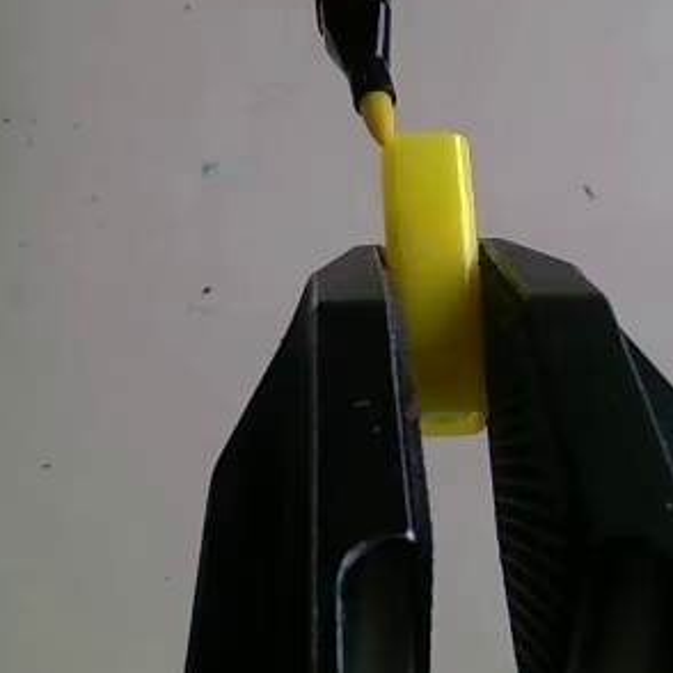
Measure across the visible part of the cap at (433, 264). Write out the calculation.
Physical size ≈ 3.2 cm
Edge pixels: (425, 134), (444, 435)
Apparent size = √((444 − 425)² + (435 − 134)²) = 302 px
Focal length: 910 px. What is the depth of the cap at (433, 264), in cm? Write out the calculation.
Depth = focal length × physical size ÷ apparent size = 910 × 3.2 ÷ 302 = 9.6 cm
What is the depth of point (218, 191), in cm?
23.5
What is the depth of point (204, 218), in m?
0.23
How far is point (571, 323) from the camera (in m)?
0.07
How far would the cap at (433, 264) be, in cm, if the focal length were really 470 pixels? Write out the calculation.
Depth = focal length × physical size ÷ apparent size = 470 × 3.2 ÷ 302 = 5.0 cm
